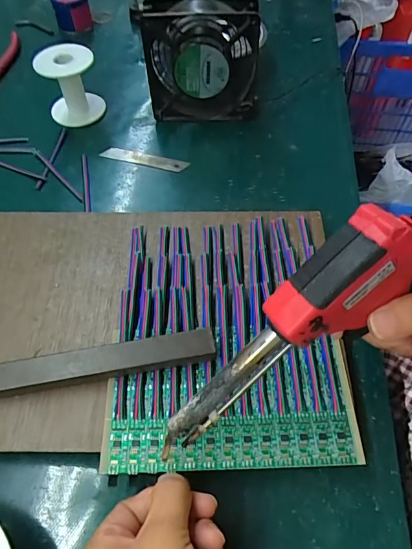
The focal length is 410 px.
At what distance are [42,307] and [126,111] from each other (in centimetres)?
29.4

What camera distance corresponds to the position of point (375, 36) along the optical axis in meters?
1.215

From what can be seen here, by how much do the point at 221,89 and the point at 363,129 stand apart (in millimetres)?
1074

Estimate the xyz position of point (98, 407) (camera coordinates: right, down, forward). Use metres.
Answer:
(-0.073, 0.090, 0.278)

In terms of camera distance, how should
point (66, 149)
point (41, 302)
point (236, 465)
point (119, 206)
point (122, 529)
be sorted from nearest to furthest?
point (122, 529) → point (236, 465) → point (41, 302) → point (119, 206) → point (66, 149)

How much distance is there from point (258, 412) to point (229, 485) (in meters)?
0.053

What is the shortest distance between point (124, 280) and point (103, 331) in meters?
0.046

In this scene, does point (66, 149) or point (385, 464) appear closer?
point (385, 464)

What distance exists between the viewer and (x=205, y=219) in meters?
0.364

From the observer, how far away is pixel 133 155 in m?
0.464

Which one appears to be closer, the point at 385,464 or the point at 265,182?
the point at 385,464

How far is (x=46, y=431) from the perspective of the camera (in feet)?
0.889

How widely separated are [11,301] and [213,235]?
17.1 cm

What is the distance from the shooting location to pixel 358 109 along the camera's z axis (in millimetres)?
1318

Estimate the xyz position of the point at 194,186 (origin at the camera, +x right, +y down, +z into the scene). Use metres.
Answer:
(-0.012, -0.093, 0.435)

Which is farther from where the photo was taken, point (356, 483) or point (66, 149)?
point (66, 149)

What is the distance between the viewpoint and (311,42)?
0.583m

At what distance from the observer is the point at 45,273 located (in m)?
0.337

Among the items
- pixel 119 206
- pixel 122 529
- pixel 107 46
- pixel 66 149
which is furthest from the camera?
pixel 107 46

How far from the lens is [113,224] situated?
1.194 feet

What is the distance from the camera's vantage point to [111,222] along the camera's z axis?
1.198 feet

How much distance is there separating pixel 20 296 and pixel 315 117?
383mm

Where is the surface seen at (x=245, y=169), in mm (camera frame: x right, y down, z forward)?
(43, -115, 449)
